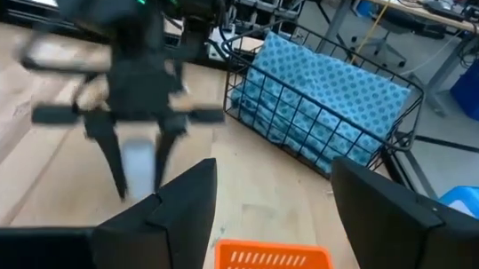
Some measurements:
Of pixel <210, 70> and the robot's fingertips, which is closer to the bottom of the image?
the robot's fingertips
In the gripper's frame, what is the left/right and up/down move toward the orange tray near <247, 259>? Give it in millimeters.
9 millimeters left; 165 millimeters down
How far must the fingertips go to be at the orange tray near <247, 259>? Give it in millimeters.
201 millimeters
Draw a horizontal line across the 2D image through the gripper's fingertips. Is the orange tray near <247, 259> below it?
yes
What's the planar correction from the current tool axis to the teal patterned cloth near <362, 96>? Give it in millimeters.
182 millimeters right; 75 millimeters down
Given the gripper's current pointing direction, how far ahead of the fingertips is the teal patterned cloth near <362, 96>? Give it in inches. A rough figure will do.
14 inches
